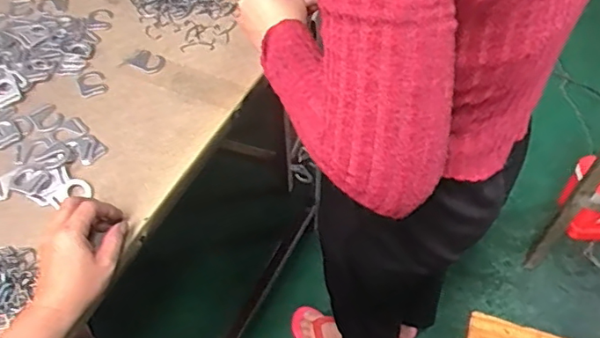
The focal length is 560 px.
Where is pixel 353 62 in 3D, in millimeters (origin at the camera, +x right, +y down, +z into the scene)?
(35, -70, 365)

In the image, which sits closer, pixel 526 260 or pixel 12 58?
pixel 12 58

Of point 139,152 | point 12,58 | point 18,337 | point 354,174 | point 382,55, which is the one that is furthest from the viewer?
point 12,58

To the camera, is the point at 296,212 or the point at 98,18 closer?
the point at 98,18

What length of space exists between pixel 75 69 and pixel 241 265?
77.3 centimetres

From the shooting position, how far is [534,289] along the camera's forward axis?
4.747 feet

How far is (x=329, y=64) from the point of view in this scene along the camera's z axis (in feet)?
1.26

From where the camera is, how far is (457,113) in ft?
1.63

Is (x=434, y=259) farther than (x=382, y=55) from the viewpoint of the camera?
Yes

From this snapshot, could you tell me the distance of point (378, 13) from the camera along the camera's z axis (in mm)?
338

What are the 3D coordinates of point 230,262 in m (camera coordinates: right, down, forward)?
(-0.175, 0.238, 1.411)

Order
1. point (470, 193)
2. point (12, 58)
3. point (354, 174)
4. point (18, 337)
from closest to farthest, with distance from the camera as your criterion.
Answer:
point (354, 174) → point (18, 337) → point (470, 193) → point (12, 58)

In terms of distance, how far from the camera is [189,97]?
2.385 ft

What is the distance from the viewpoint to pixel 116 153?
0.67 m

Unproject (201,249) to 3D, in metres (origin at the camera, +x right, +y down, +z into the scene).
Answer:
(-0.252, 0.205, 1.416)

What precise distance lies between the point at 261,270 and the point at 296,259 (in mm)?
127

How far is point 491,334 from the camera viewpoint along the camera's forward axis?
0.71 metres

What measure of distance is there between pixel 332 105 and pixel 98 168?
15.10 inches

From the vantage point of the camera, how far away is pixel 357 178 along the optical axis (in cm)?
40.4

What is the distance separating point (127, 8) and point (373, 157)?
0.57 meters

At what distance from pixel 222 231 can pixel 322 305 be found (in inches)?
12.76

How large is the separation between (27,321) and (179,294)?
84.4cm

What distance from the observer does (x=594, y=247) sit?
1500 mm
